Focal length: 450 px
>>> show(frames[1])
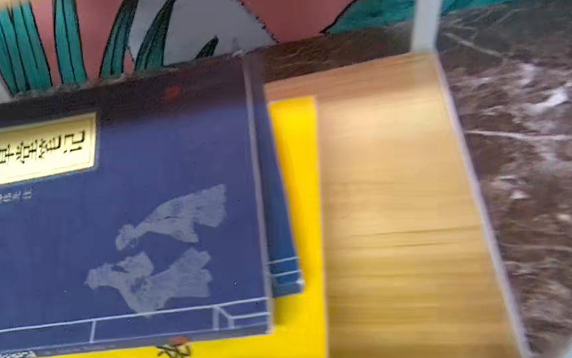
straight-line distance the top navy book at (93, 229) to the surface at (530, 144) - 10 inches.
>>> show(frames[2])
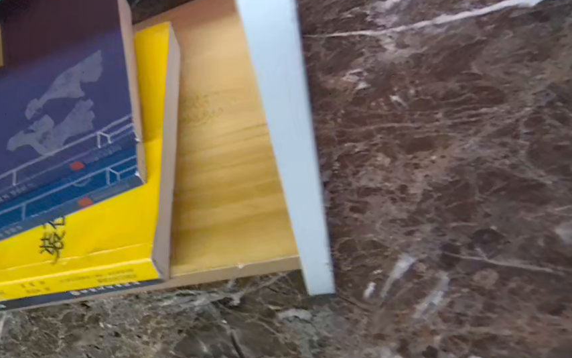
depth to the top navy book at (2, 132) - 8 inches.
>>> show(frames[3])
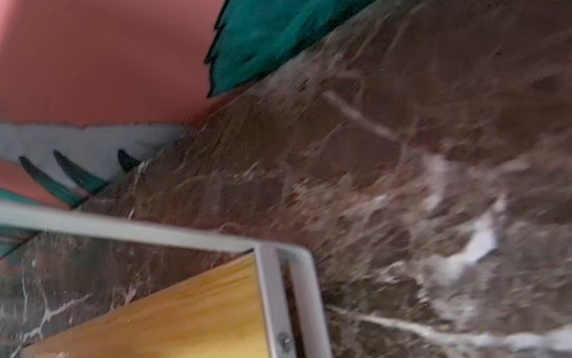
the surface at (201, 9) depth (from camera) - 9 inches.
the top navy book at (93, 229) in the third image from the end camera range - 7 inches.
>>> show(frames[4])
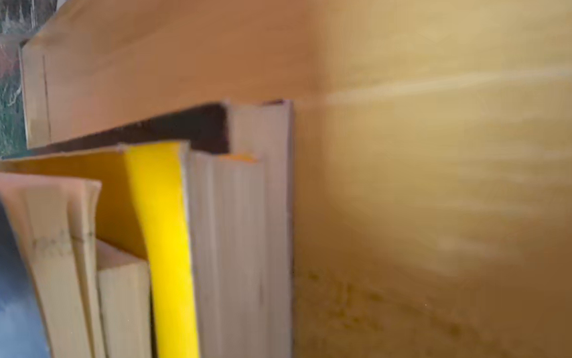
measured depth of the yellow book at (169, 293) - 3 inches.
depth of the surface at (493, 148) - 3 inches.
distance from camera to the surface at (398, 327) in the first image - 8 inches.
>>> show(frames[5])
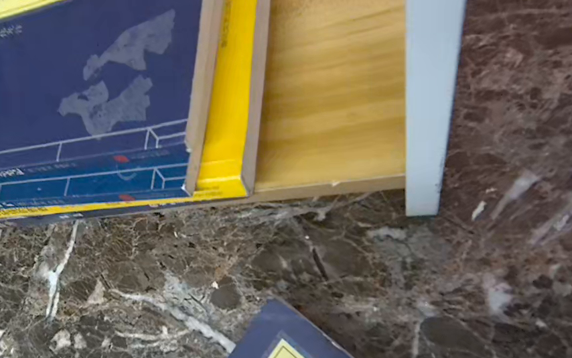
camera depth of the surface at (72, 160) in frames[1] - 8 inches.
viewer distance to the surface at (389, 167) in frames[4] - 3 inches.
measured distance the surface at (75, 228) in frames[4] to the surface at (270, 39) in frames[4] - 2 inches.
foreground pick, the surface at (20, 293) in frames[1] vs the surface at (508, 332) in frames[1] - The surface at (20, 293) in frames[1].
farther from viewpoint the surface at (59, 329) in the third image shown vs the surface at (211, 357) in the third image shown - The surface at (59, 329) in the third image shown.
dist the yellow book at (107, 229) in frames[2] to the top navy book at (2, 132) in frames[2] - 3 inches.
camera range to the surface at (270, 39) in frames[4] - 4 inches.
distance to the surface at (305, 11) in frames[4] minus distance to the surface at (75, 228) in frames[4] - 1 inch.
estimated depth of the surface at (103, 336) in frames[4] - 3 inches.
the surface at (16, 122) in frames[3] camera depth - 11 inches.
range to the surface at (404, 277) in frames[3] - 7 inches.
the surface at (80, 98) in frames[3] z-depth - 10 inches.
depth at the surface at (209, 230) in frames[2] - 9 inches.
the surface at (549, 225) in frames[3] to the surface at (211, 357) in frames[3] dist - 5 inches.
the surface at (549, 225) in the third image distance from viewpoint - 6 inches.
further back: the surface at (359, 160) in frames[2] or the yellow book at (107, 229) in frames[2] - The surface at (359, 160) in frames[2].
